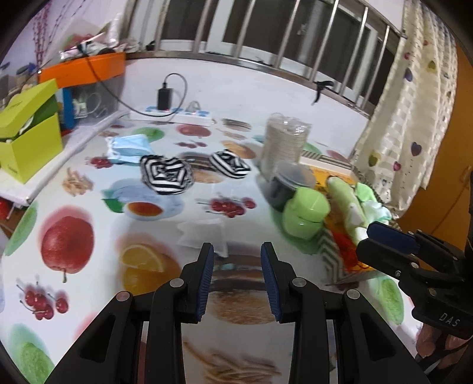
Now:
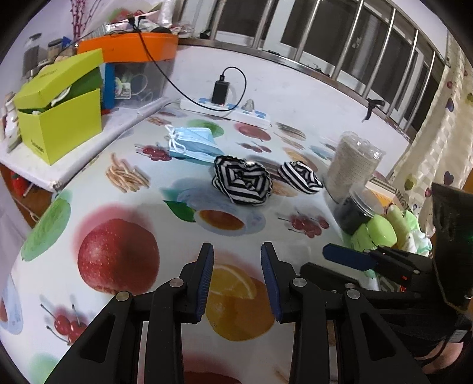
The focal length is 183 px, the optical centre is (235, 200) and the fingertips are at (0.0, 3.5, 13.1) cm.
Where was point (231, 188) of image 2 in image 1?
[155, 181]
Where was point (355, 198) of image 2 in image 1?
[278, 175]
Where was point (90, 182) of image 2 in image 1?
[51, 192]
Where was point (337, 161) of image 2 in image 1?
[266, 143]
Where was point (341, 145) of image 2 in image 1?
[267, 127]
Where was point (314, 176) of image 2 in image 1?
[241, 161]
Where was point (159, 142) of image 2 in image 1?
[104, 153]
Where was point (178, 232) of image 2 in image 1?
[110, 221]
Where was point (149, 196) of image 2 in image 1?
[91, 197]
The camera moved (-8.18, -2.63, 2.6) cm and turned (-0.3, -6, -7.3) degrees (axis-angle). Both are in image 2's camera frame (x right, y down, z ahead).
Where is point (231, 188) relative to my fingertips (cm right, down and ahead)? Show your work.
In image 1: (155, 181)
Lens distortion: too large to triangulate
Depth by eye ≈ 23.0 cm
Right of the camera = (x − centre x) × depth / focal length = (231 − 235) × 23.0 / 183 = -0.5 cm
Down from the camera = (y − centre y) × depth / focal length = (188 − 200) × 23.0 / 183 = -1.5 cm
Offset = (right, down, depth) − fingertips = (-0.5, -1.5, 23.0) − (0.0, 3.5, 13.1) = (-0.5, -5.0, 9.9) cm
Would the fingertips close on that exact spot? no
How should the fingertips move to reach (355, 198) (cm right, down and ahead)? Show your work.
In image 1: (278, 175)
Lens distortion: too large to triangulate
Depth by eye ≈ 22.5 cm
Right of the camera ≈ 17.4 cm
Down from the camera ≈ -0.3 cm
Offset = (right, down, depth) − fingertips = (17.4, -0.3, 22.5) − (0.0, 3.5, 13.1) = (17.4, -3.8, 9.4) cm
Would the fingertips close on that exact spot? no
